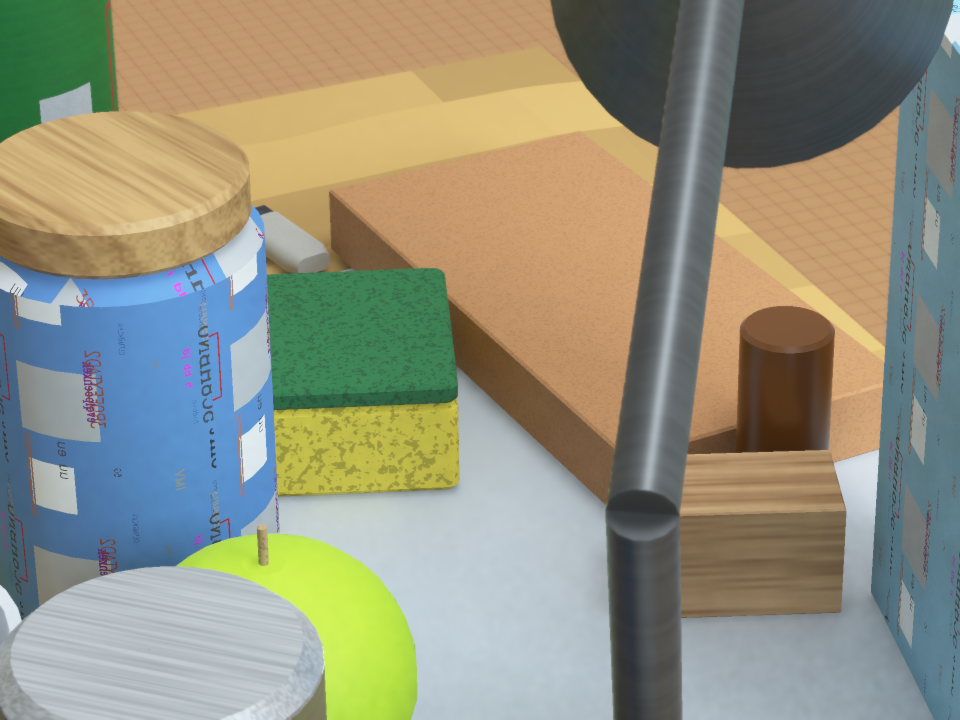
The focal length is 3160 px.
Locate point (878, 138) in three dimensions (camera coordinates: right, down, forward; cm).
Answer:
(34.1, -19.0, 270.7)

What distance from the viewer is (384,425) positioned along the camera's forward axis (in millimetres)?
897

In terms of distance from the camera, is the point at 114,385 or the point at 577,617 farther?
the point at 577,617

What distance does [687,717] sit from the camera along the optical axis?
0.813 metres

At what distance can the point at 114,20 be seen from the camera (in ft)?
9.677

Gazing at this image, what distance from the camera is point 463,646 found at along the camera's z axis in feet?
2.761

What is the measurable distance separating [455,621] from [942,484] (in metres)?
0.145

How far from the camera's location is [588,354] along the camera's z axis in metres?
0.934

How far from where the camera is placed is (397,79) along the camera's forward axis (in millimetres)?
1169

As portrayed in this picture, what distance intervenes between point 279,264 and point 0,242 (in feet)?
0.855

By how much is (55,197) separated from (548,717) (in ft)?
0.601

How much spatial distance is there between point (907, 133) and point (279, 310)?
0.226 metres

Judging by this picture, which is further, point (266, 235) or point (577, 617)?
point (266, 235)

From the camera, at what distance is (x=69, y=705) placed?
61.1cm

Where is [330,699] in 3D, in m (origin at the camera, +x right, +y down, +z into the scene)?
(-0.035, 0.079, 0.740)

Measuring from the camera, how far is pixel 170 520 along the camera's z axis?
2.642 ft

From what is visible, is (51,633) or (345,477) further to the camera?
(345,477)
